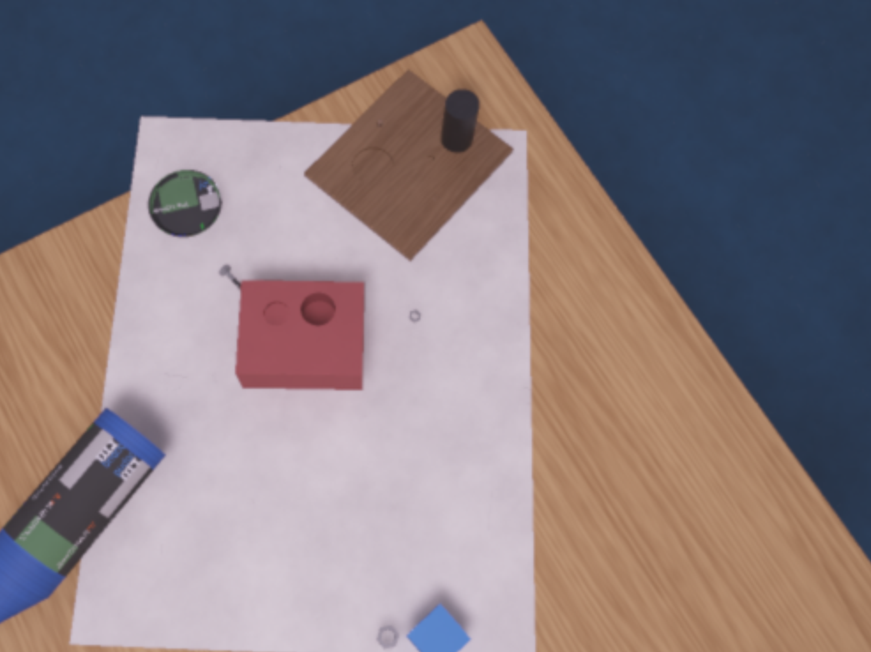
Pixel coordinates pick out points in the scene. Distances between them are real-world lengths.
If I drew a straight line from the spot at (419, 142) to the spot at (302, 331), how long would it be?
8.8 inches
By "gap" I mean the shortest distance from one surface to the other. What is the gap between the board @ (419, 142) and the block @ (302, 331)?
2.2 inches
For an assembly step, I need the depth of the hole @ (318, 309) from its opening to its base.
0.8 inches
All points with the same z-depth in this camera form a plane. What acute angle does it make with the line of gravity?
71°
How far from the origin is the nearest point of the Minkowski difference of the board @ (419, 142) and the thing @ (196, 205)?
3.0 inches
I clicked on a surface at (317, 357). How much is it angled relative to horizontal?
0°
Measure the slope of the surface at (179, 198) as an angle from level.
0°
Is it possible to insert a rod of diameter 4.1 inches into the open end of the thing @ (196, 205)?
no
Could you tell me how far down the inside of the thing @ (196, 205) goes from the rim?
0.3 inches
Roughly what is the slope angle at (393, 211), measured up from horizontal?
0°
